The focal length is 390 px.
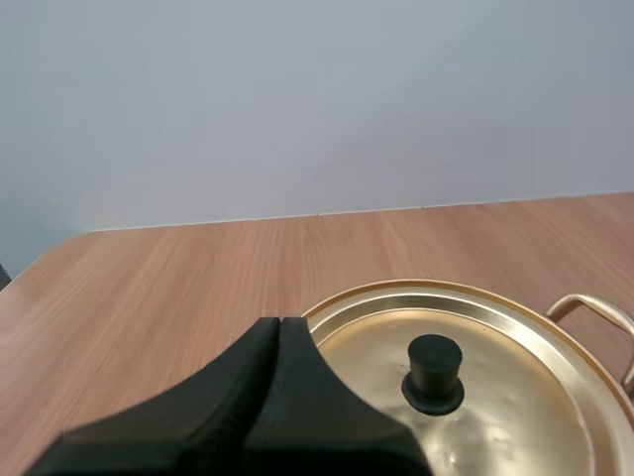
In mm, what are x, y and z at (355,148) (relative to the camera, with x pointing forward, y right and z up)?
(453, 36, 104)

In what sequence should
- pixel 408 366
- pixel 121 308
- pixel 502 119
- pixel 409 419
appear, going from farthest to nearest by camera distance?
pixel 502 119 > pixel 121 308 > pixel 408 366 > pixel 409 419

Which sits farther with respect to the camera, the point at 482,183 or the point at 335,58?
the point at 482,183

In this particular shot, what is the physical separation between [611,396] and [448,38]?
1.159 ft

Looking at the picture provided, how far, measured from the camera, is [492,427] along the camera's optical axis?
17.4cm

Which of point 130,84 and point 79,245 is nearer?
point 130,84

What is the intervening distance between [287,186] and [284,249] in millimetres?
87

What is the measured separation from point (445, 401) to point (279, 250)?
0.284 metres

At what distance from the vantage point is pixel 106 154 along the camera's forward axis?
1.459 ft

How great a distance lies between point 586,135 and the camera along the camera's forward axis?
45.1 cm

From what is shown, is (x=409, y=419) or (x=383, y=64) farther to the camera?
(x=383, y=64)

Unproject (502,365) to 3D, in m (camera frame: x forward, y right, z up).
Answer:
(0.200, 0.093, -0.067)

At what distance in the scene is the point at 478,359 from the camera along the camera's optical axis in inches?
8.03

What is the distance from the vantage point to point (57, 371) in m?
0.301

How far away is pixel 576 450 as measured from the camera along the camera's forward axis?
0.163 m

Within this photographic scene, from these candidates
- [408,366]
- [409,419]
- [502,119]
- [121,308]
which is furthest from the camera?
[502,119]

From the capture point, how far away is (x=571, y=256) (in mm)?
382

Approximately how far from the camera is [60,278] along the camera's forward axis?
16.43 inches

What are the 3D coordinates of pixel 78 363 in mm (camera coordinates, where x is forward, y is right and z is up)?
(307, -198, -102)

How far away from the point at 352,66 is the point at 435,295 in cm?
27.6

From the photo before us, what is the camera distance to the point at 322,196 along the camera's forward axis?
19.09 inches

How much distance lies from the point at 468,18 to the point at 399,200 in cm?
21.0

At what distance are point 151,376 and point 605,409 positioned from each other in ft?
0.935
